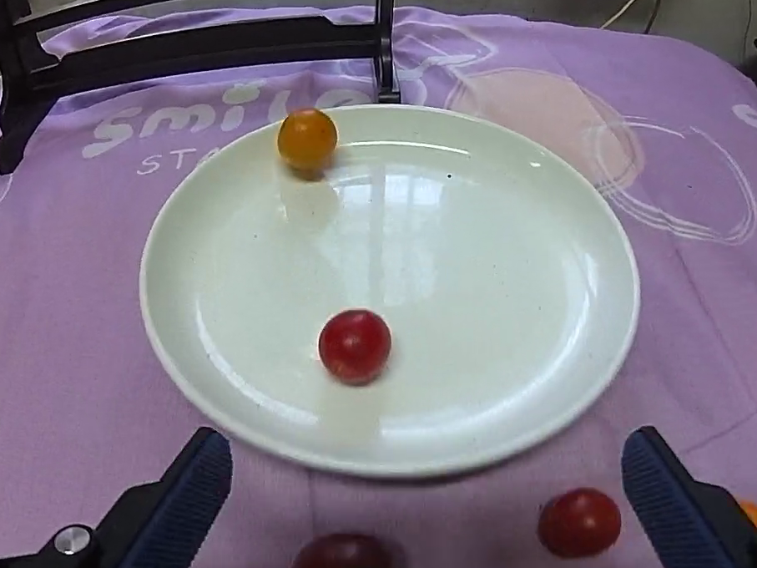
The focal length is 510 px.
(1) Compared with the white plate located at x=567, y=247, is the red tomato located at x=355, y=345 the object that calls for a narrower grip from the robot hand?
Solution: yes
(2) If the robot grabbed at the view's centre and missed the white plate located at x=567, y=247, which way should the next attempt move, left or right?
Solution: right
